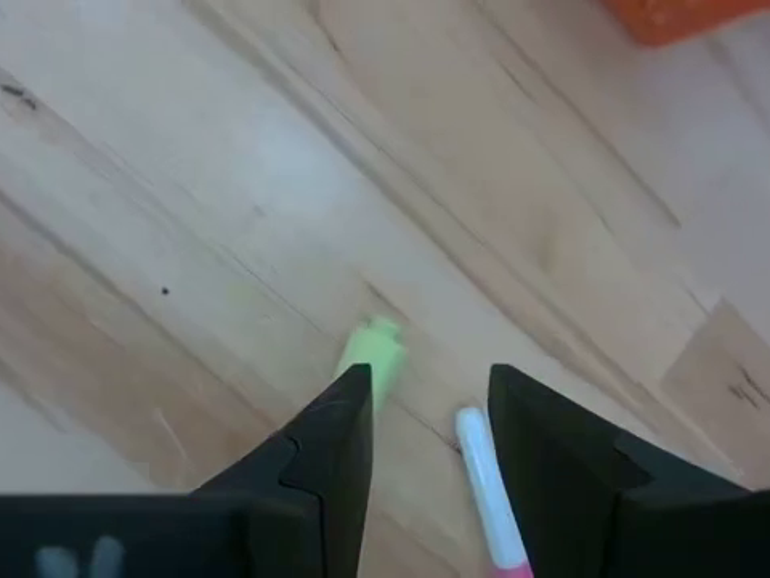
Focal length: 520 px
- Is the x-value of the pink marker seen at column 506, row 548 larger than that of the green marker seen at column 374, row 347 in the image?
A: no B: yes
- B
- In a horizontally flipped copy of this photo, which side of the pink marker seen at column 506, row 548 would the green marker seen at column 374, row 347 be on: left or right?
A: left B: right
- B
